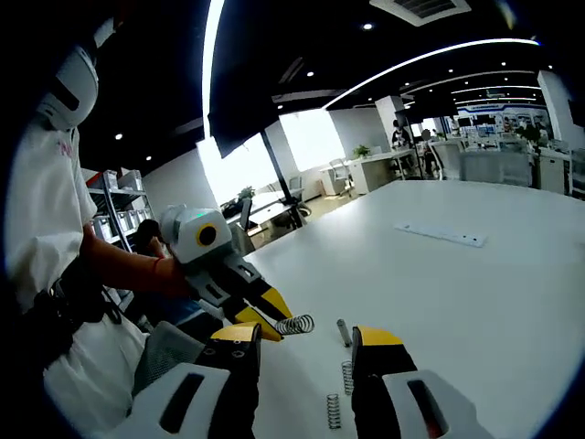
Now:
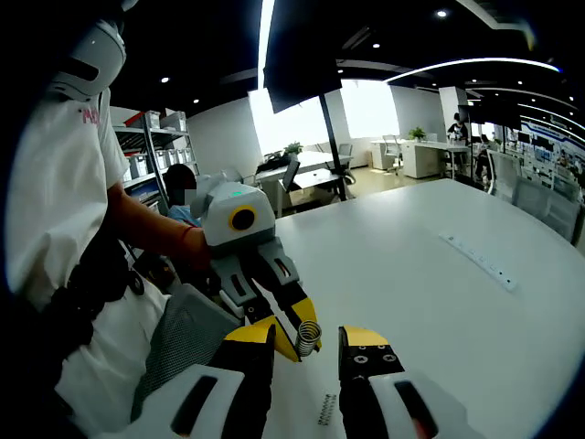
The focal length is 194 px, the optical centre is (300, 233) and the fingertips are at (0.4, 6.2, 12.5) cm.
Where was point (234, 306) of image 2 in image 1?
[214, 309]
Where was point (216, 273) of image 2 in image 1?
[191, 286]
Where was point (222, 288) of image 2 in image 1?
[201, 297]
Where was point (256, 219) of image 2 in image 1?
[218, 233]
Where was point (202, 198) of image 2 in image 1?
[171, 223]
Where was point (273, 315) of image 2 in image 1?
[250, 307]
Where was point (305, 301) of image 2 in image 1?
[271, 290]
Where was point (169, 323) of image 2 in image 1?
[151, 359]
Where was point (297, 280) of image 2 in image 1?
[260, 277]
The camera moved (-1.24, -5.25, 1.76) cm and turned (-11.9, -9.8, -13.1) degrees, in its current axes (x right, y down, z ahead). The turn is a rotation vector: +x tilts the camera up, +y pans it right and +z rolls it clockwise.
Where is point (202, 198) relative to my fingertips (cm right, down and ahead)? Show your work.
In image 1: (171, 223)
Lens distortion: too large to triangulate
Depth by eye ~ 16.9 cm
Right of the camera ~ -9.6 cm
Down from the camera ~ -3.4 cm
From the fingertips = (right, down, depth) - fingertips = (-9.6, -3.4, 16.9) - (0.4, 6.2, 12.5) = (-10.0, -9.6, 4.4) cm
Between the fingers? no
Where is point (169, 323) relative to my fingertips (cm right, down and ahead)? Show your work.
In image 1: (151, 359)
Lens distortion: too large to triangulate
Depth by eye ~ 23.4 cm
Right of the camera ~ -21.0 cm
Down from the camera ~ 14.3 cm
From the fingertips = (right, down, depth) - fingertips = (-21.0, 14.3, 23.4) - (0.4, 6.2, 12.5) = (-21.4, 8.1, 10.9) cm
Between the fingers? no
